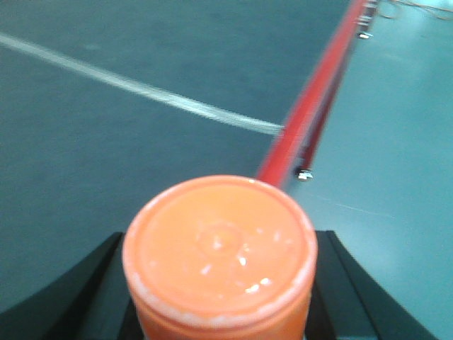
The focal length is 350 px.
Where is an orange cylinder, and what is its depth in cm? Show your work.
Position in the image: (220, 248)
Edges: (122, 257), (316, 257)
Apparent size = 316 - 122 = 194 px
Physical size ~ 4.6 cm
Distance from the camera = focal length * physical size / apparent size = 350 * 4.6 / 194 = 8.3 cm
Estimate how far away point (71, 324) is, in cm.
7.5
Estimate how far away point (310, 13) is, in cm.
84.1
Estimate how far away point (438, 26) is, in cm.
248.7
